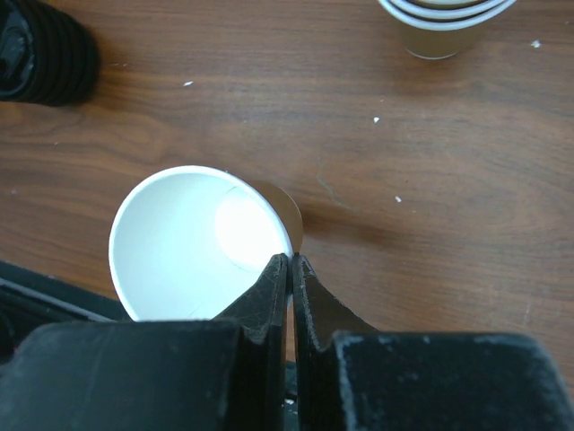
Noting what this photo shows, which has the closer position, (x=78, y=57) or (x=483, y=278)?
(x=483, y=278)

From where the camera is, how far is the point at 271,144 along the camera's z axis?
0.30 m

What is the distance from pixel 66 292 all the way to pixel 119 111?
0.21 meters

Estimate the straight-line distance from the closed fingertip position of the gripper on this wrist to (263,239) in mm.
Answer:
66

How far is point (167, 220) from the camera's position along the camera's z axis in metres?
0.18

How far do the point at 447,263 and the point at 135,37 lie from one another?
347 mm

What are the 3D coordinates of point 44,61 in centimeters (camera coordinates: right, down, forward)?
(-21.0, -13.4, 29.3)

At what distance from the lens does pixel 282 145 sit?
0.990ft

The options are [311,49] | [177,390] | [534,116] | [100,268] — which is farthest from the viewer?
[100,268]

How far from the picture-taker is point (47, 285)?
1.304ft

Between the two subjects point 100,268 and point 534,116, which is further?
point 100,268

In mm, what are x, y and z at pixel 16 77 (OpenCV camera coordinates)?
(-234, -121, 293)

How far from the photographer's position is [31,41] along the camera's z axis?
0.28 meters

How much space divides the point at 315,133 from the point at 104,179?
0.23 metres

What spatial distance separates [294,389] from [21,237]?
353 mm

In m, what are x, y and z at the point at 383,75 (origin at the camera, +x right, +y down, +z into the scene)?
(0.069, -0.113, 0.273)

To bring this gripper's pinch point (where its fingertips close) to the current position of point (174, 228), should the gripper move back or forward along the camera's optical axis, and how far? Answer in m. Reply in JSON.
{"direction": "forward", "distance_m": 0.041}

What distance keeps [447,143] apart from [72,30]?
339 mm

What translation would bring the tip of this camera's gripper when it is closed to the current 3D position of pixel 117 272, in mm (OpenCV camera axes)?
(-80, 6, 12)

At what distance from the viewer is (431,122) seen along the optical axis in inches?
10.46

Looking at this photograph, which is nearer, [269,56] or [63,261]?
[269,56]

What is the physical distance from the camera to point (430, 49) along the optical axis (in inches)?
9.33

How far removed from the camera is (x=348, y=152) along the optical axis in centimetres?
28.6

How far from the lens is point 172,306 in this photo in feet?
0.59

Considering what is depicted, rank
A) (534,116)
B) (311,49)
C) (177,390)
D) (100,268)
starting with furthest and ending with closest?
(100,268) > (311,49) > (534,116) > (177,390)

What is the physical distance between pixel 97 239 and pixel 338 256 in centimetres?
25.6

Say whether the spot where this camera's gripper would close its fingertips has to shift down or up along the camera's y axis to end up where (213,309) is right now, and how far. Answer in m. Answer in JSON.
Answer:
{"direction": "down", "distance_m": 0.029}
